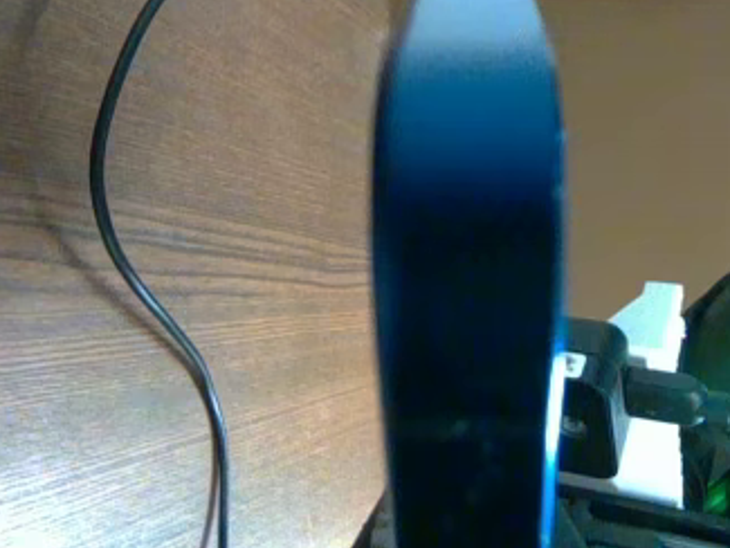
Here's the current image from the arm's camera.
Prompt: How much distance separates the camera from the surface at (201, 349)?
Response: 35.8 centimetres

Prompt: Looking at this photo, what's the depth of the surface at (344, 216)?
Response: 48.9 centimetres

Prompt: I'm trying to figure out if the surface at (457, 70) or the surface at (603, 304) is closer to the camera. Which?
Response: the surface at (457, 70)

Prompt: What depth would a depth sensor at the camera report for the surface at (614, 122)?
Response: 92.1 centimetres

Prompt: Are the camera and the surface at (129, 234) separated by more than 40 centimetres?
Response: no

